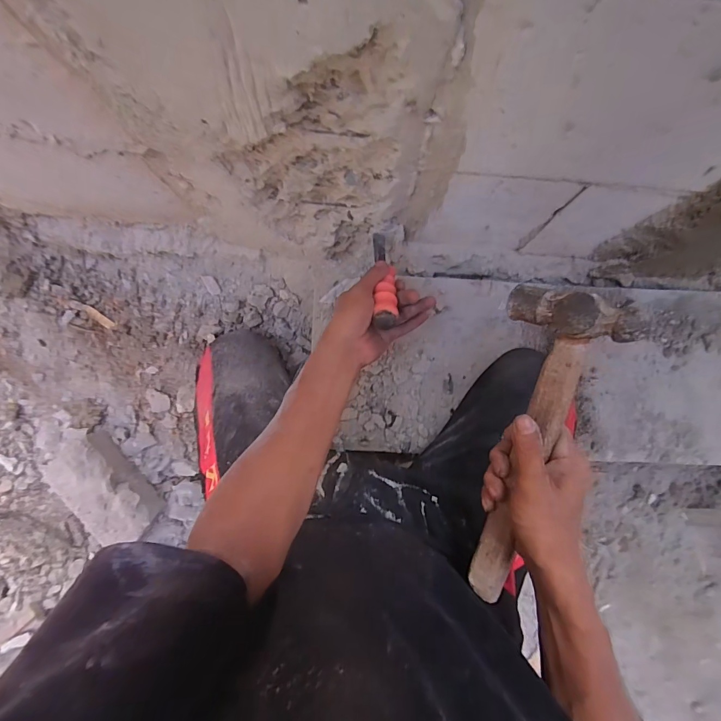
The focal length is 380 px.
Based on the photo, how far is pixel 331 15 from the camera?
257mm

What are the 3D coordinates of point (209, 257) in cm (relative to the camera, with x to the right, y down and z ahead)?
(-26.4, -18.0, 67.1)

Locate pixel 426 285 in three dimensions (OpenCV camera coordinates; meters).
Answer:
(0.111, -0.128, 0.653)

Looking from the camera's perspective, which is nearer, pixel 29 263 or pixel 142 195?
pixel 142 195

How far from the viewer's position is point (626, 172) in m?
0.42

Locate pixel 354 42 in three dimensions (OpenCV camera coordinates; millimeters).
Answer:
(-4, -228, 275)

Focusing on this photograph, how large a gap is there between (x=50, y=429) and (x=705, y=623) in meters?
1.32

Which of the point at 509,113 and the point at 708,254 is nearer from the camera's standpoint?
the point at 509,113

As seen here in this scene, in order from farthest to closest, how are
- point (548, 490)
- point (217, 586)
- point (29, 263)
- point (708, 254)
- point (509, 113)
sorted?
point (29, 263) → point (708, 254) → point (509, 113) → point (548, 490) → point (217, 586)

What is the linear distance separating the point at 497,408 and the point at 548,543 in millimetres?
214

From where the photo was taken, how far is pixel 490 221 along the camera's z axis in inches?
22.03

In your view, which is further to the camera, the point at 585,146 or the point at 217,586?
the point at 585,146

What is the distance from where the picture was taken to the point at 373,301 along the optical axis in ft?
1.47

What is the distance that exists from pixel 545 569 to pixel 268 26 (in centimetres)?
45.3

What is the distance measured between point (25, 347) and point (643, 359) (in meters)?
1.09

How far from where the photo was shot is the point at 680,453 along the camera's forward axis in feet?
2.17

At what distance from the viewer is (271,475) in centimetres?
36.1

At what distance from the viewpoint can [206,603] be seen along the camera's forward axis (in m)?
0.26

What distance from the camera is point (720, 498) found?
0.81 m

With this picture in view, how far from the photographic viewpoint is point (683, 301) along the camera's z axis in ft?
2.18

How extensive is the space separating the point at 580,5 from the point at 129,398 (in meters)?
0.80

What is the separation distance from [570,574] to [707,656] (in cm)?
80.2

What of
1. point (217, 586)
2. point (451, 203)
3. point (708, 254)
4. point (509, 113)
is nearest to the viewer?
point (217, 586)
